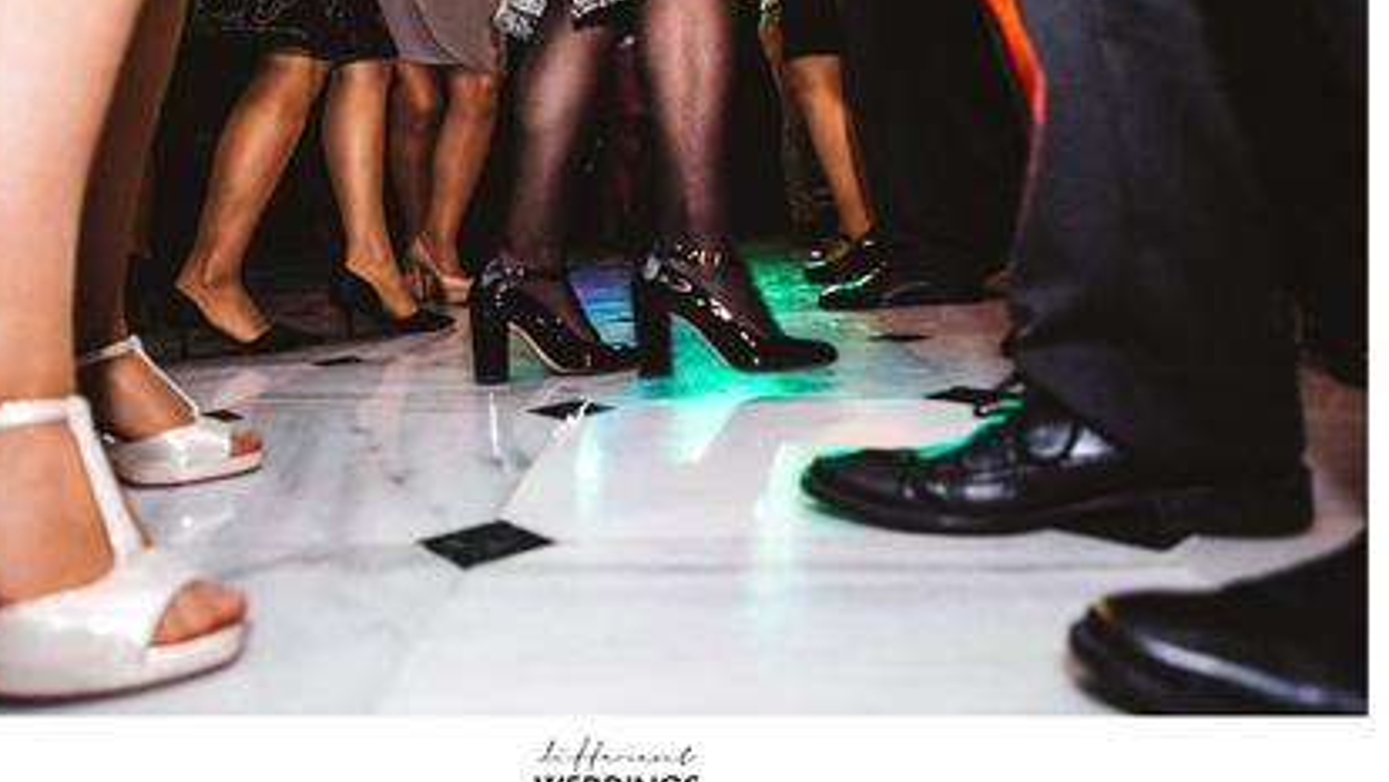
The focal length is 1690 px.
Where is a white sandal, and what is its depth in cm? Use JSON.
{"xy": [52, 622], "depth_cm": 85.5}
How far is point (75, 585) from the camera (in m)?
0.868
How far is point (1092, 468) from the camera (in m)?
1.035
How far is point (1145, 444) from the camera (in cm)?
102.0
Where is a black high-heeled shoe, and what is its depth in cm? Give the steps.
Position in the image: (706, 317)
Edges: (635, 286), (833, 360)
Size in pixels = √((833 - 635)² + (360 - 286)²) = 211 px
Actual size ≈ 20.2 cm
Distance = focal length × actual size / size in pixels = 1690 × 20.2 / 211 = 161.8 cm
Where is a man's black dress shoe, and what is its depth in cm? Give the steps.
Position in the image: (1051, 484)
Edges: (810, 471), (1306, 498)
Size in pixels = √((1306 - 810)² + (498 - 471)²) = 497 px
Actual size ≈ 30.9 cm
Distance = focal length × actual size / size in pixels = 1690 × 30.9 / 497 = 105.1 cm
